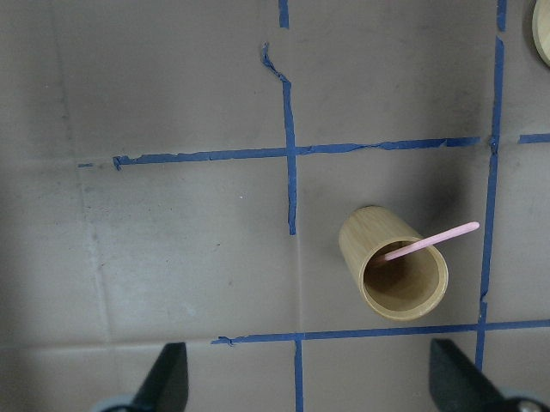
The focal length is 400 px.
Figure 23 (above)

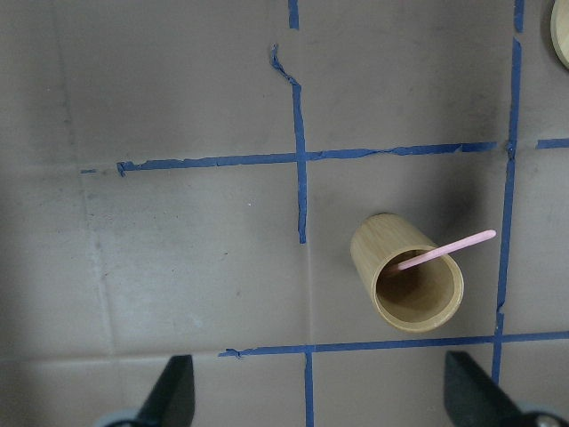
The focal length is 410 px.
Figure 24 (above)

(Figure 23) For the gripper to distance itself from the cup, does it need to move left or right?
Left.
